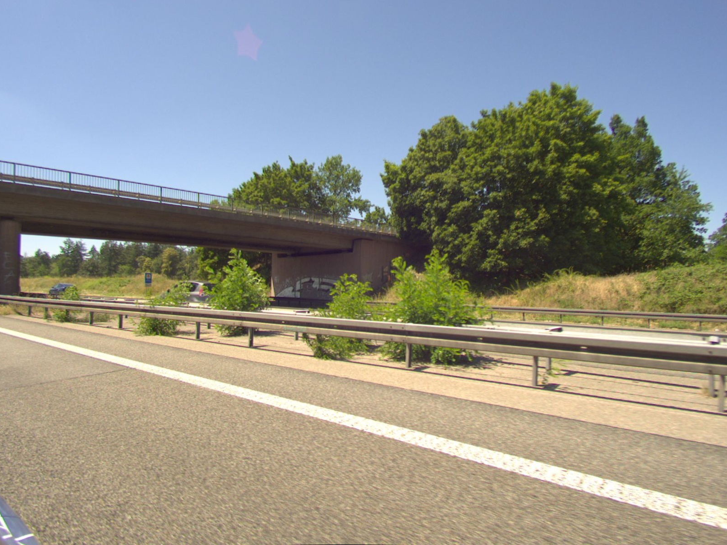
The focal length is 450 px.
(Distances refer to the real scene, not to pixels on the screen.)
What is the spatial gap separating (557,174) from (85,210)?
3029cm

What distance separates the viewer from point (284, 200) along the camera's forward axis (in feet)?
174

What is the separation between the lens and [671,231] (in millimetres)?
37915

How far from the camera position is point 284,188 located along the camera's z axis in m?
52.2

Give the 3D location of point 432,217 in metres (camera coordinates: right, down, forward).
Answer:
(5.44, -4.20, 36.09)

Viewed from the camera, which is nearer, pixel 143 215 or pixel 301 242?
pixel 143 215

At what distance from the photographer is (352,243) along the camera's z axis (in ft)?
137

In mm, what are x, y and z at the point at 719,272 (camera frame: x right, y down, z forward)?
(18918, -24, 24797)

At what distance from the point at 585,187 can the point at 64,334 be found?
3305 cm

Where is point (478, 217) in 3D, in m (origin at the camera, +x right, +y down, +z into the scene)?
(8.28, -3.89, 33.18)

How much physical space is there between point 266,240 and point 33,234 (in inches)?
621

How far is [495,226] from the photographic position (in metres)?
32.0

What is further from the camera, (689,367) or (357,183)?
(357,183)

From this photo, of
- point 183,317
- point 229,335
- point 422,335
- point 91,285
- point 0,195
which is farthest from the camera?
point 91,285

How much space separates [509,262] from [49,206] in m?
28.3

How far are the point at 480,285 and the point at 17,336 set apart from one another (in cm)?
2853

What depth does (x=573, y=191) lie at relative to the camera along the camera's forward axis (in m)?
32.3

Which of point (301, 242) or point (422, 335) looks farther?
point (301, 242)

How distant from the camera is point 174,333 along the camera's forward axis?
492 inches

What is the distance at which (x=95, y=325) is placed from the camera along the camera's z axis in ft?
48.7

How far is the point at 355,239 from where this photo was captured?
41174 millimetres

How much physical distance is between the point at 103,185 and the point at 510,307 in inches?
947

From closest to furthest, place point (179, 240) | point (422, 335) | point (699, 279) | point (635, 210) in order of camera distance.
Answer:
1. point (422, 335)
2. point (699, 279)
3. point (179, 240)
4. point (635, 210)
